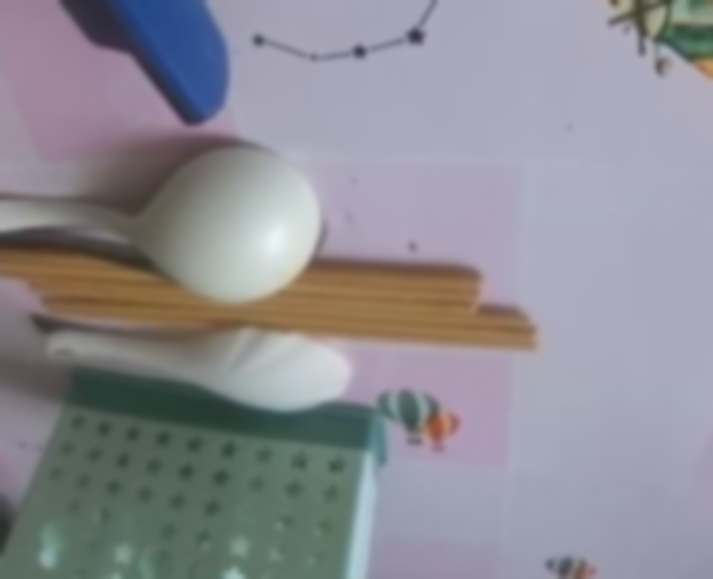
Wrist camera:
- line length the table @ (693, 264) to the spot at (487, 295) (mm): 80
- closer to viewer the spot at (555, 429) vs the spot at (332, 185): spot at (332, 185)
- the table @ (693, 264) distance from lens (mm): 219
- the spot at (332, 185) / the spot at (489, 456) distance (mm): 184
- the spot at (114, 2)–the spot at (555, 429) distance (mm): 285
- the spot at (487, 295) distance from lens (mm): 252
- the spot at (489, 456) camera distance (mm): 338
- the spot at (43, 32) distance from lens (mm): 202
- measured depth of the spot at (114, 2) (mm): 82
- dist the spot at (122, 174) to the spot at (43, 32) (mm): 65
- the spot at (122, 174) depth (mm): 244
